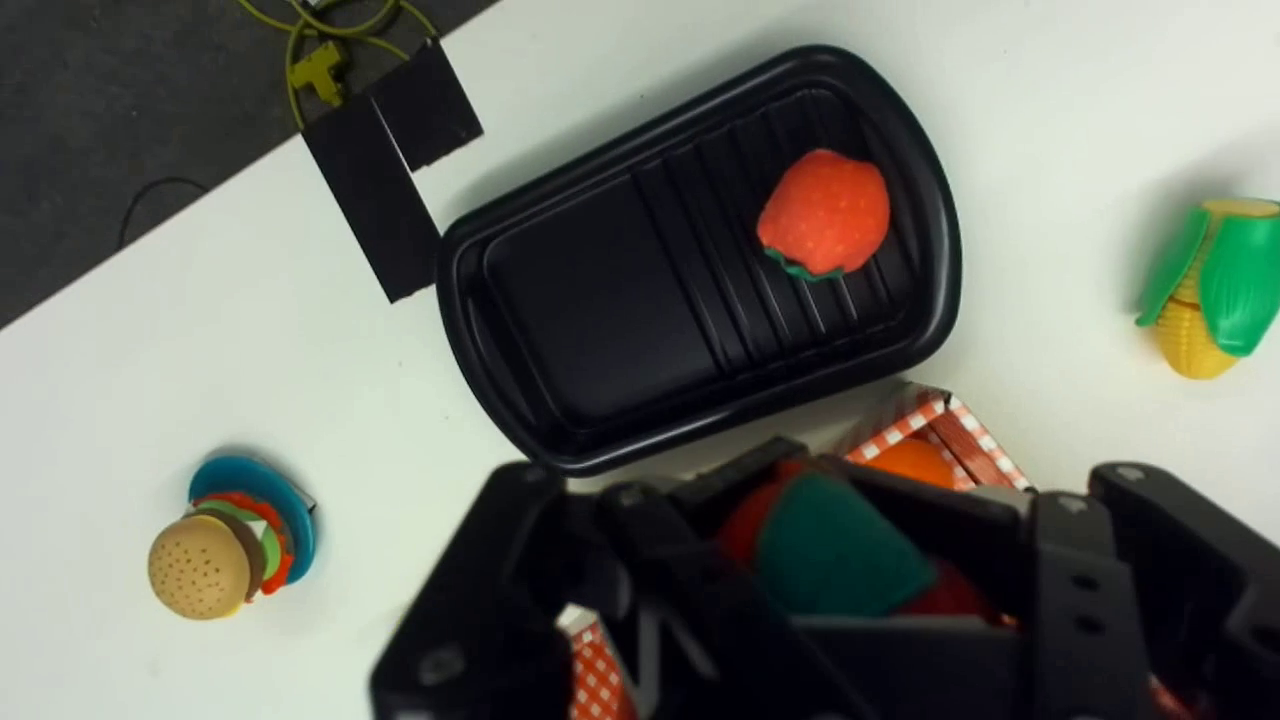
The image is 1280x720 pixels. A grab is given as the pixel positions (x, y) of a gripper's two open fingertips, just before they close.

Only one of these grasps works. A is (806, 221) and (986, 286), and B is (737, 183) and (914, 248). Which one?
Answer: B

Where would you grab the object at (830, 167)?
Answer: [[739, 212], [912, 212]]

